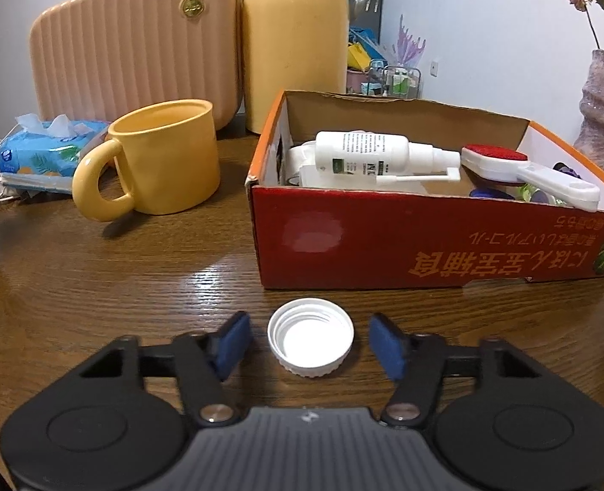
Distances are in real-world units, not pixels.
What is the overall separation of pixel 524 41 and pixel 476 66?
35.0 centimetres

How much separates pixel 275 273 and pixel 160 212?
13.3 centimetres

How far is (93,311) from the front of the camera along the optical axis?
0.170 m

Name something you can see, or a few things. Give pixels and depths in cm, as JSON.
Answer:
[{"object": "white cap", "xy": [311, 343], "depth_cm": 14.7}, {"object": "table", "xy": [99, 289], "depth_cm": 18.4}]

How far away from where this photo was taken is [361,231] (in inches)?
6.15

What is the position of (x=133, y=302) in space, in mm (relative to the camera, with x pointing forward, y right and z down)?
(178, -105, 36)

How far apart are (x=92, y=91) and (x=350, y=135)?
1.135 ft

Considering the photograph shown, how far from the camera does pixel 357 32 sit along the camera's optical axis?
2.087m

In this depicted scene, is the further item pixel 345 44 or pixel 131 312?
pixel 345 44

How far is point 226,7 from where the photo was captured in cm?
28.2

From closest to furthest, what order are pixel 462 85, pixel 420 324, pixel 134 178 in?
pixel 420 324
pixel 134 178
pixel 462 85

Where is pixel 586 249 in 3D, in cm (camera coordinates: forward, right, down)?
(16.4, 20.6, 0.4)

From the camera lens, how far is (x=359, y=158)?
0.192 meters

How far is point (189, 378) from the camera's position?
73 mm

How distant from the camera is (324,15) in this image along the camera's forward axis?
30.1 cm

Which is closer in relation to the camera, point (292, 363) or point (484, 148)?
point (292, 363)

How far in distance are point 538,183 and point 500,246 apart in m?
0.077

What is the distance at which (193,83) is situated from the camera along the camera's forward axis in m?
0.330
